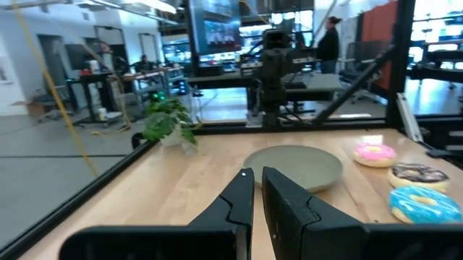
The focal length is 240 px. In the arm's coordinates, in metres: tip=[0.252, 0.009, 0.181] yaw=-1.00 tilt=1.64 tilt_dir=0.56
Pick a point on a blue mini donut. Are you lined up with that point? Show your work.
Blue mini donut: pixel (420, 205)
Spot straight below the gripper: below the picture
Offset right in the picture ≈ 0.244 m
Offset up in the picture ≈ 0.187 m
Picture right, in the arm's axes = (cos(yaw), sin(yaw)) = (cos(-1.00), sin(-1.00)) = (0.540, -0.841)
Picture up, in the arm's axes = (-sin(yaw), cos(yaw)) = (0.841, 0.540)
Move = offset right × picture right + offset up × picture up = 0.244 × (0.540, -0.841) + 0.187 × (0.841, 0.540) = (0.289, -0.104) m
New position = tip + move = (0.252, 0.009) + (0.289, -0.104) = (0.541, -0.095) m
Distance to move = √(0.289² + (-0.104)²) = 0.307 m
Lined up (within 0.02 m)? 0.307 ≥ 0.02, so no
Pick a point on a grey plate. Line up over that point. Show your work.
Grey plate: pixel (311, 166)
Spot straight below the gripper: below the picture
Offset right in the picture ≈ 0.144 m
Offset up in the picture ≈ 0.359 m
Picture right, in the arm's axes = (cos(yaw), sin(yaw)) = (cos(-1.00), sin(-1.00)) = (0.540, -0.841)
Picture up, in the arm's axes = (-sin(yaw), cos(yaw)) = (0.841, 0.540)
Move = offset right × picture right + offset up × picture up = 0.144 × (0.540, -0.841) + 0.359 × (0.841, 0.540) = (0.380, 0.073) m
New position = tip + move = (0.252, 0.009) + (0.380, 0.073) = (0.632, 0.082) m
Distance to move = √(0.380² + 0.073²) = 0.387 m
Lined up before the move (within 0.02 m)? 0.387 ≥ 0.02, so no
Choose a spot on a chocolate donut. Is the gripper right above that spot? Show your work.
Chocolate donut: pixel (415, 174)
Spot straight below the gripper: below the picture
Offset right in the picture ≈ 0.295 m
Offset up in the picture ≈ 0.267 m
Picture right, in the arm's axes = (cos(yaw), sin(yaw)) = (cos(-1.00), sin(-1.00)) = (0.540, -0.841)
Picture up, in the arm's axes = (-sin(yaw), cos(yaw)) = (0.841, 0.540)
Move = offset right × picture right + offset up × picture up = 0.295 × (0.540, -0.841) + 0.267 × (0.841, 0.540) = (0.384, -0.104) m
New position = tip + move = (0.252, 0.009) + (0.384, -0.104) = (0.636, -0.095) m
Distance to move = √(0.384² + (-0.104)²) = 0.398 m
Lined up (within 0.02 m)? 0.398 ≥ 0.02, so no
